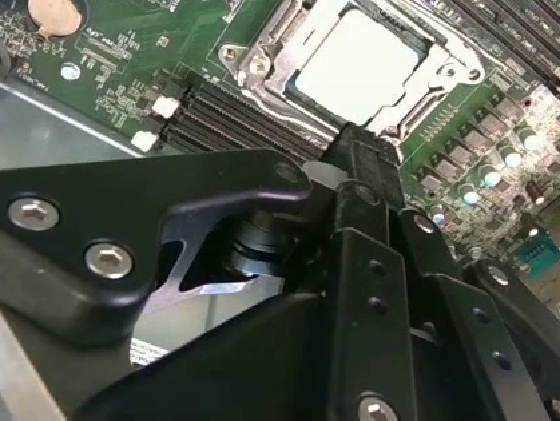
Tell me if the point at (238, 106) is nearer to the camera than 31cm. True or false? true
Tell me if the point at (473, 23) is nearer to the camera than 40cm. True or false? true
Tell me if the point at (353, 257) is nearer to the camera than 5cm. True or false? false
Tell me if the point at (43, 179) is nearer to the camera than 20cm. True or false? true
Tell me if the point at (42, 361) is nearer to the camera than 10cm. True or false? true
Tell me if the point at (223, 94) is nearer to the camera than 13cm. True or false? false
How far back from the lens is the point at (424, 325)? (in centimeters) approx. 10.0cm
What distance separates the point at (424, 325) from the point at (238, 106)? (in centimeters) approx. 16.6cm
